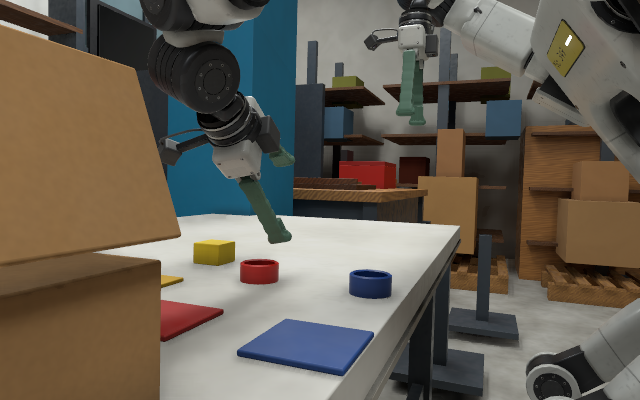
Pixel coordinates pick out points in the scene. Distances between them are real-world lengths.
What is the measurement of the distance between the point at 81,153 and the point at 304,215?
2.022m

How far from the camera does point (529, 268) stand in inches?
163.77

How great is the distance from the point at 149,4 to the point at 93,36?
4584 mm

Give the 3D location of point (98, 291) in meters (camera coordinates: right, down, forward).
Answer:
(-0.115, 0.047, 0.228)

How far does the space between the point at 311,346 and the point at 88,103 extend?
0.794 feet

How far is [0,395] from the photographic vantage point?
18.4cm

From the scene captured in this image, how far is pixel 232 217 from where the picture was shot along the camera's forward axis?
1621 millimetres

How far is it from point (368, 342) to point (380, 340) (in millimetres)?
48

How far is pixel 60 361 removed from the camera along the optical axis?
0.209 metres

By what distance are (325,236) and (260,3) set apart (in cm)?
79.1

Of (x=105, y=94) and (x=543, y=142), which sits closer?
(x=105, y=94)

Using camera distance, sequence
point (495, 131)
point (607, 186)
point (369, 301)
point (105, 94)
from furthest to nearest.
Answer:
point (495, 131), point (607, 186), point (369, 301), point (105, 94)

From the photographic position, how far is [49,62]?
217mm

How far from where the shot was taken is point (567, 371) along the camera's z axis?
85.7cm

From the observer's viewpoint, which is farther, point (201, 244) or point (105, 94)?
point (201, 244)

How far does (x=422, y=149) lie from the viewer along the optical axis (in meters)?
5.682

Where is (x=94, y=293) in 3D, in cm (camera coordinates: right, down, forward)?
(-11.6, 4.8, 22.6)

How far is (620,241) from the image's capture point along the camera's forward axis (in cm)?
339.5

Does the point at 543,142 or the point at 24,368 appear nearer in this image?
the point at 24,368

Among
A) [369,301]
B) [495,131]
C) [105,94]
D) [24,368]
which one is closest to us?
[24,368]

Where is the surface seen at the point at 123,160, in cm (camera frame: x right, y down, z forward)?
(-10.8, -2.2, 24.1)

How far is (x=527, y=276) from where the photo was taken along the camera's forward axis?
416.8 cm

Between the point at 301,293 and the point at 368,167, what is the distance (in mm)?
2571
